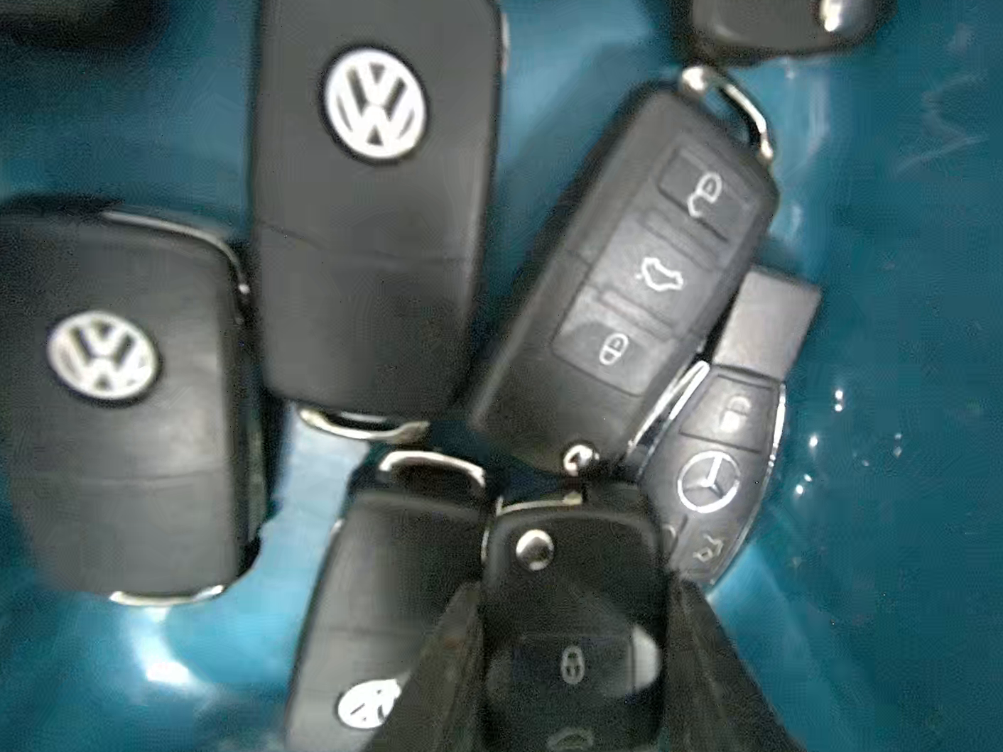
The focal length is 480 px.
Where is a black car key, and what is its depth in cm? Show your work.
Position in the image: (644, 267)
Endpoints: (564, 232), (713, 323)
Apparent size = sqrt((713 - 564)^2 + (323 - 232)^2) = 175 px
True size ≈ 3.1 cm
Distance = focal length * true size / apparent size = 480 * 3.1 / 175 = 8.5 cm
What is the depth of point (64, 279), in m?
0.07
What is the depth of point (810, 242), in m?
0.10
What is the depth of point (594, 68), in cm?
8.3
